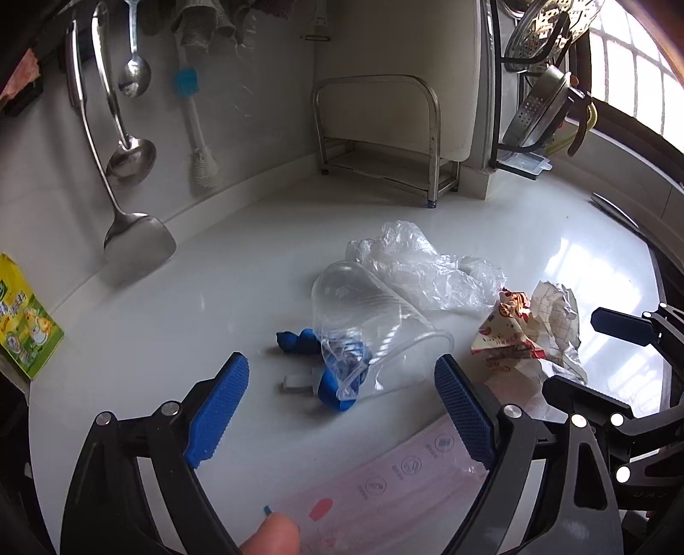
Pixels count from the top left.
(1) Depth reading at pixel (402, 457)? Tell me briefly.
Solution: The camera is 0.127 metres from pixel (402, 457).
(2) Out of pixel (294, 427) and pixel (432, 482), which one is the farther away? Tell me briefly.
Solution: Pixel (294, 427), it's more distant.
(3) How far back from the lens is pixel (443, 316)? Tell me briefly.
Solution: I'd say 0.199 metres.
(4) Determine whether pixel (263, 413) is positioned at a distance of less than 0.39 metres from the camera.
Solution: yep
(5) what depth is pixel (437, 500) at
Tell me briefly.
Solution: Roughly 0.104 metres from the viewpoint.
